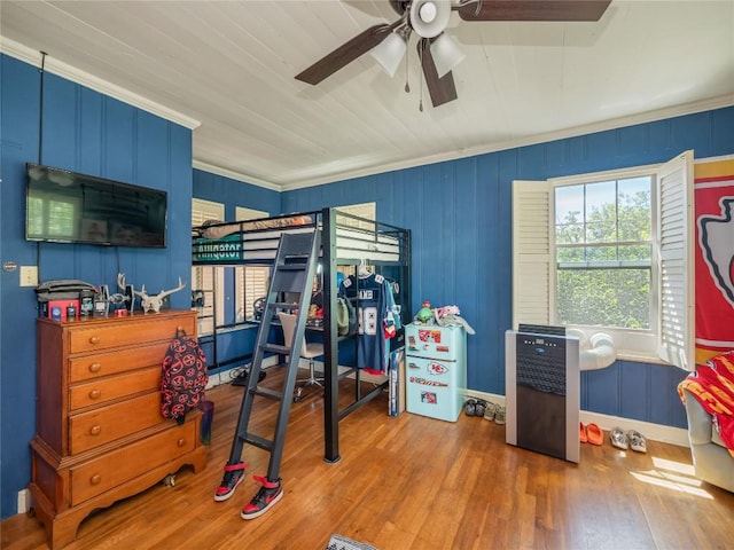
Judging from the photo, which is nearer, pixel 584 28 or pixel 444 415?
pixel 584 28

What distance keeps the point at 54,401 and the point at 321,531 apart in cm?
165

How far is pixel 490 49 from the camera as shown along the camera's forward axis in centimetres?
183

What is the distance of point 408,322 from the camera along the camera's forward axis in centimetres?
369

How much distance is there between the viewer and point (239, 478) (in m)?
2.02

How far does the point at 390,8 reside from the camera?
154cm

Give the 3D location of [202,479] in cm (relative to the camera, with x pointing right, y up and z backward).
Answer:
(-112, -140, -208)

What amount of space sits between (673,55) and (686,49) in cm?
6

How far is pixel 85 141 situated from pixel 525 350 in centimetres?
354

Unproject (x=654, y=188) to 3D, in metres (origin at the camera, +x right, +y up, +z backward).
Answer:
(2.44, 0.74, -2.59)

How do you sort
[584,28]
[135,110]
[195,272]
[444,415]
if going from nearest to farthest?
1. [584,28]
2. [135,110]
3. [444,415]
4. [195,272]

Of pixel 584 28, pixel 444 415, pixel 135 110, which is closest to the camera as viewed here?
pixel 584 28

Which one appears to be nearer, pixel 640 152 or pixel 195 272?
pixel 640 152

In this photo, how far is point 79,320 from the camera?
1738mm

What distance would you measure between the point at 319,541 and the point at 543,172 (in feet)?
11.2

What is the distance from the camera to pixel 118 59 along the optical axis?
1.91 metres

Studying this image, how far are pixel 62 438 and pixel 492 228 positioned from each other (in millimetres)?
3609

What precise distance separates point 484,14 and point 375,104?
1.33 m

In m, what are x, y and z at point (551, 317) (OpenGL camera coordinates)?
(1.74, -0.41, -2.88)

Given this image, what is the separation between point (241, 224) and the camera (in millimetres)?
2875

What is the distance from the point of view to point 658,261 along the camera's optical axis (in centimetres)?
253

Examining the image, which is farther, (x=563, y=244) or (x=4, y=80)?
(x=563, y=244)

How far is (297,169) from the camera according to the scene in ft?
12.9
